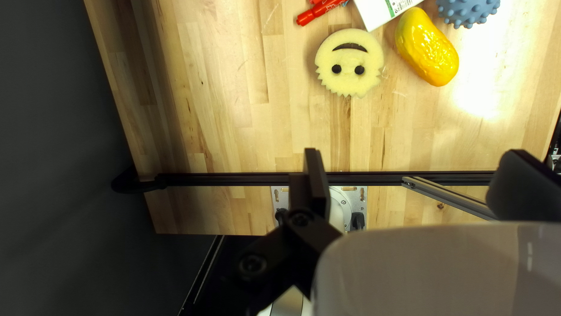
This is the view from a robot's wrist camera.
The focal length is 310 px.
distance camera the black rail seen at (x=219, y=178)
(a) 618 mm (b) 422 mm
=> (a)
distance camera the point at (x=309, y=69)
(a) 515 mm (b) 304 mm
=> (a)
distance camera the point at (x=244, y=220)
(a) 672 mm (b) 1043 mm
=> (a)
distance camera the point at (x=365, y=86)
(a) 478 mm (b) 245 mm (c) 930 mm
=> (a)
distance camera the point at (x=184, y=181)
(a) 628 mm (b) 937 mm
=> (a)
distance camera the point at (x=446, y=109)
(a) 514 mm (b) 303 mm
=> (a)
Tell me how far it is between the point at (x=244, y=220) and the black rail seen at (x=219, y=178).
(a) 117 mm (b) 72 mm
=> (a)
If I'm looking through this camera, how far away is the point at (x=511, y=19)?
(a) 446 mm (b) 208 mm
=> (a)
